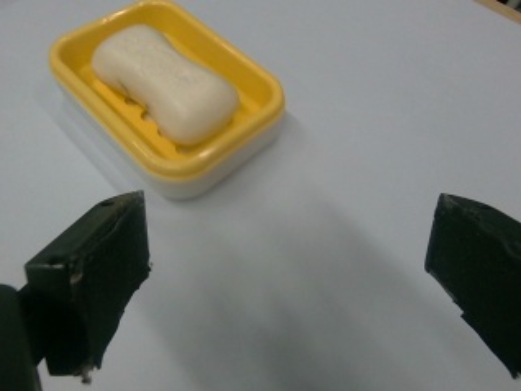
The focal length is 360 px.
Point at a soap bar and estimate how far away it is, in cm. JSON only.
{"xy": [187, 97], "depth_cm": 19.1}
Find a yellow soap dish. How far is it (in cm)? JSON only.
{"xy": [181, 169], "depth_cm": 17.4}
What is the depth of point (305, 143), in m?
0.23
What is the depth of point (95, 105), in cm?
19.1
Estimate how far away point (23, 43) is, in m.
0.26
